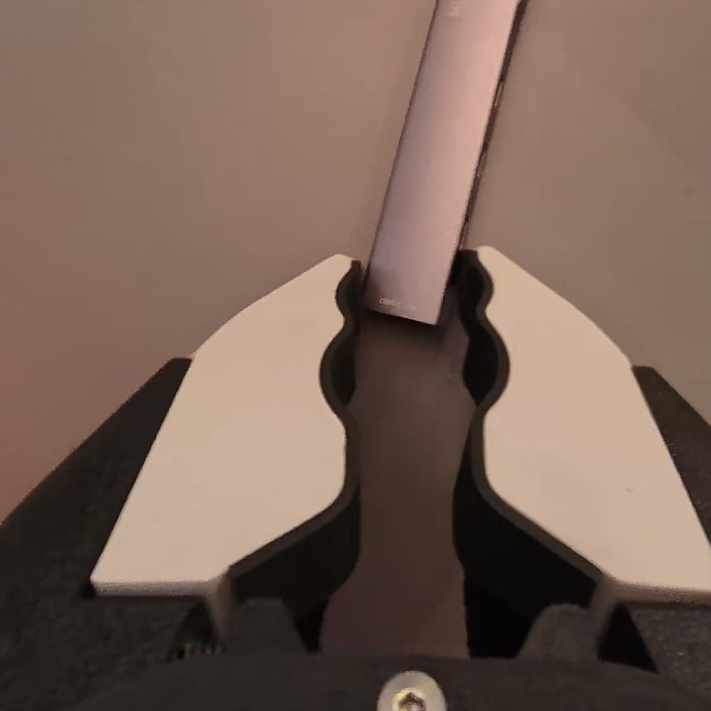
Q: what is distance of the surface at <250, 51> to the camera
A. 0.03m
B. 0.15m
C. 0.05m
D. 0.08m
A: B.
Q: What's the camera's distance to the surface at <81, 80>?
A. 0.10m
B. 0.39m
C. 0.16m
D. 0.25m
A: C.
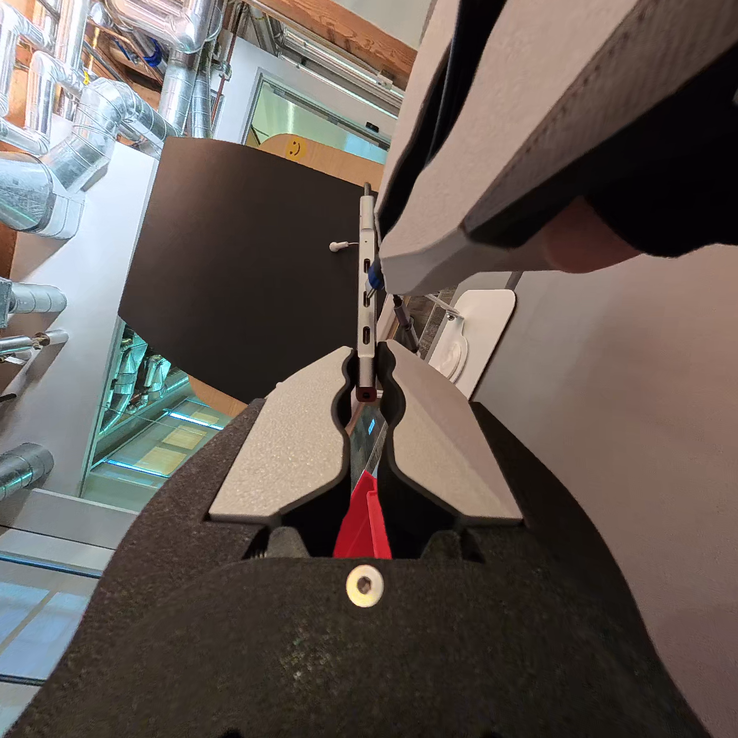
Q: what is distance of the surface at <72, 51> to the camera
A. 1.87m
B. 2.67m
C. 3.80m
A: A.
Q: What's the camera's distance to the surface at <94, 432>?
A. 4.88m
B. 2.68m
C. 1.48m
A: B.
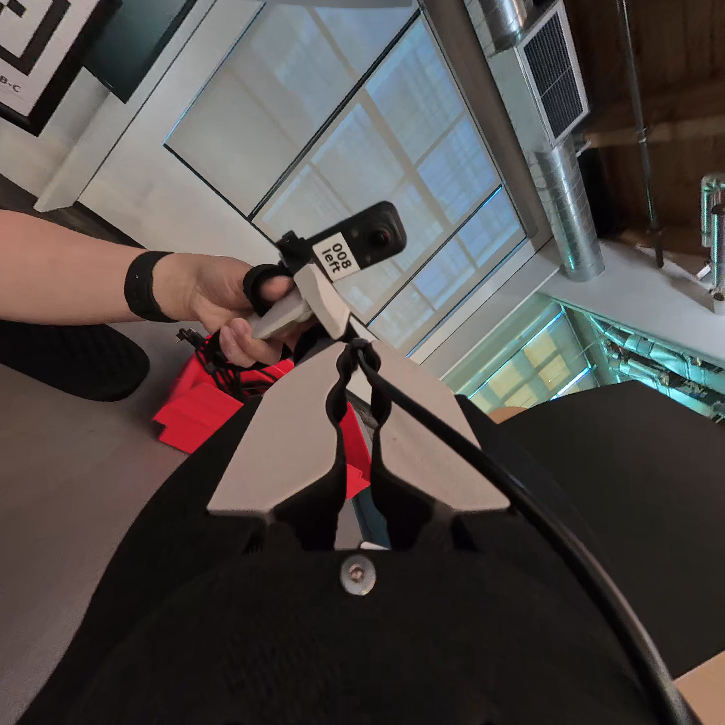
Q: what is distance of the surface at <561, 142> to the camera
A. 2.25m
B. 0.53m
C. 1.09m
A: A.
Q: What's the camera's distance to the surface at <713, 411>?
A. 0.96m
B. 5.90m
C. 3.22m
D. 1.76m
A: C.
